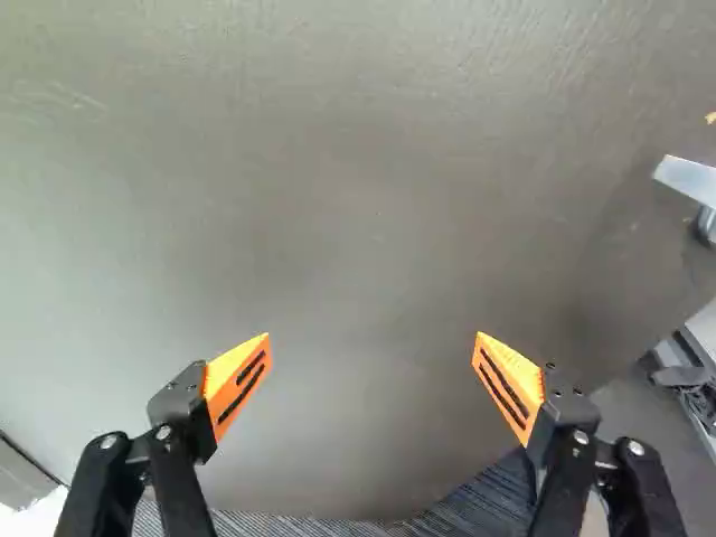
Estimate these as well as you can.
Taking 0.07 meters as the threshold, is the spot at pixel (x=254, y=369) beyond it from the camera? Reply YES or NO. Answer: YES
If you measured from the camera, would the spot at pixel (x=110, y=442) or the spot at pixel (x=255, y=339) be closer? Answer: the spot at pixel (x=110, y=442)
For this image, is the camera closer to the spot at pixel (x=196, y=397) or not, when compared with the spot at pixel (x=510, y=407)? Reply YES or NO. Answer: YES
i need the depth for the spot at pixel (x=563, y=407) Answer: 0.110 meters
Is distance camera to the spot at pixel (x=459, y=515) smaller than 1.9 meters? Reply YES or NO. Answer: YES
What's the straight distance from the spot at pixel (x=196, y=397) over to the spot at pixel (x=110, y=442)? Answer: 0.031 meters
